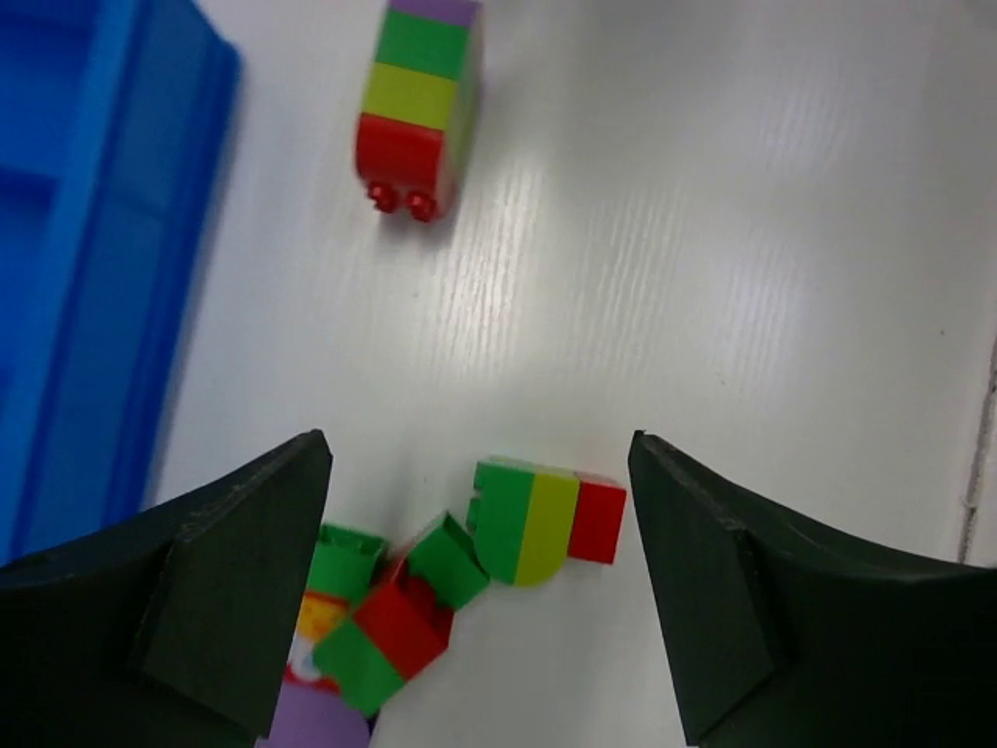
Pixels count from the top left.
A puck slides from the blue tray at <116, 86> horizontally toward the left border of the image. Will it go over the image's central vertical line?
no
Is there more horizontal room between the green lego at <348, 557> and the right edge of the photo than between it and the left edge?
yes
